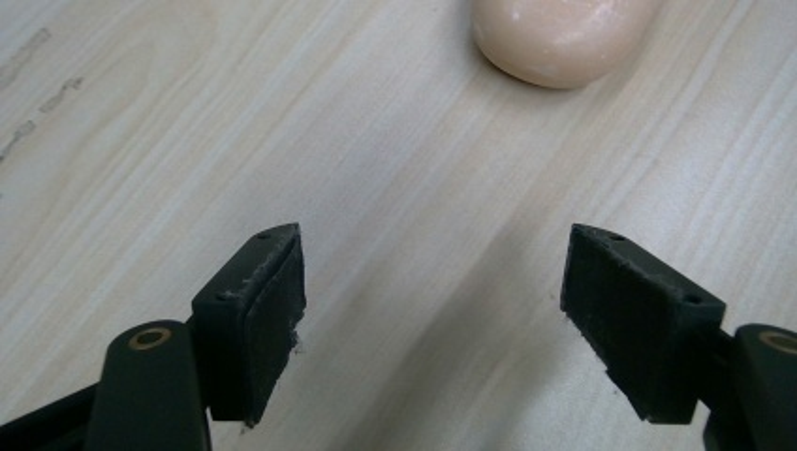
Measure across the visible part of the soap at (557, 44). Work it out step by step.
True span: about 4.9 cm
Endpoints: (476, 44), (636, 44)
Span in pixels = 636 - 476 = 160 px
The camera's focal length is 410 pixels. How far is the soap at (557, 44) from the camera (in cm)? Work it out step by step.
Depth = focal length * true span / span in pixels = 410 * 4.9 / 160 = 12.6 cm
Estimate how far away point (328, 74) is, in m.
0.148
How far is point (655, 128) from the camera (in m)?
0.137
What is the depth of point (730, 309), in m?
0.124
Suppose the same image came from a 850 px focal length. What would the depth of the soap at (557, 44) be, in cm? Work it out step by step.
Depth = focal length * true span / span in pixels = 850 * 4.9 / 160 = 26.0 cm
